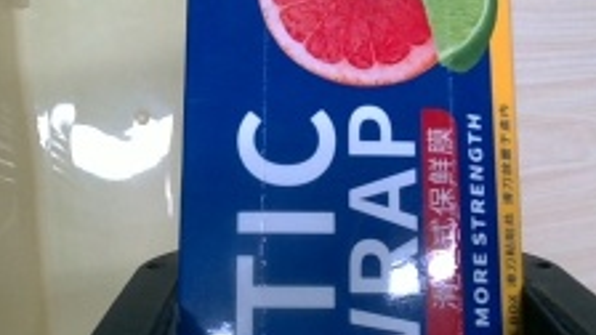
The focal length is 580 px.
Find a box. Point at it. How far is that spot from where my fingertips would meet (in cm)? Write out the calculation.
Where the fingertips would meet: at (334, 293), depth ~ 11.4 cm
Box: at (339, 269), depth ~ 8.6 cm
Forward = object depth - fingertip depth = 8.6 - 11.4 = -2.8 cm
Right of the fingertips ~ -0.2 cm
Down from the fingertips ~ -0.5 cm
Total distance = sqrt(forward**2 + right**2 + down**2) = sqrt((-2.8)**2 + (-0.2)**2 + (-0.5)**2) = 2.9 cm
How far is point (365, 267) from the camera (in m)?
0.09
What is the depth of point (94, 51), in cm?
35.5
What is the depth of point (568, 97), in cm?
42.2
